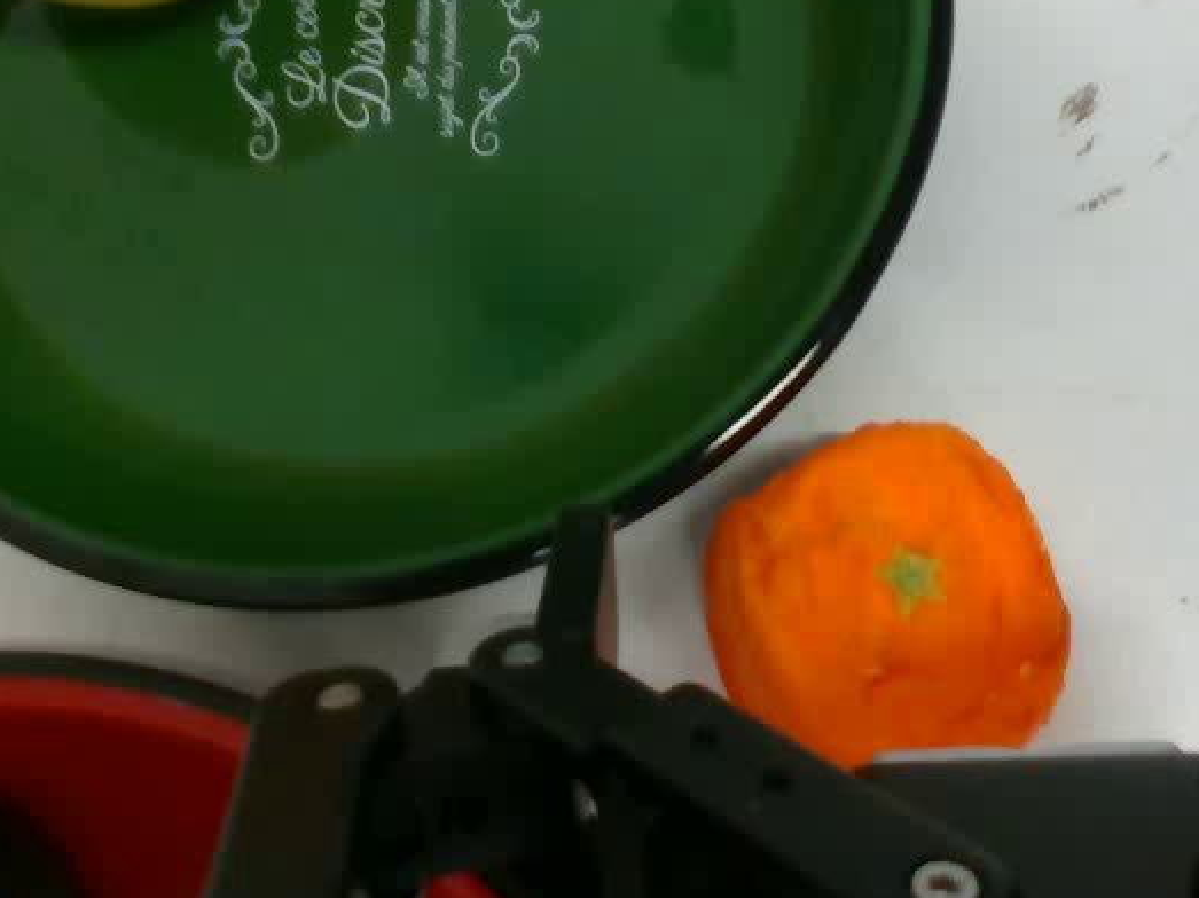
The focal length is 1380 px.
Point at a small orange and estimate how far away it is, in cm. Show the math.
Pixel: (886, 594)
Opposite edges: (704, 615), (1053, 571)
Span in pixels = sqrt((1053 - 704)^2 + (615 - 571)^2) = 352 px
True span: about 5.5 cm
Distance from the camera = focal length * true span / span in pixels = 1380 * 5.5 / 352 = 21.6 cm
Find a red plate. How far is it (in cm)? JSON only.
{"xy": [46, 791], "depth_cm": 22.8}
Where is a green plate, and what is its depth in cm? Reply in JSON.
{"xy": [533, 285], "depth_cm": 26.4}
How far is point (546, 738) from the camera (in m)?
0.12
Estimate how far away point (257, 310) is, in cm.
26.3
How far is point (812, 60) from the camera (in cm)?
26.5
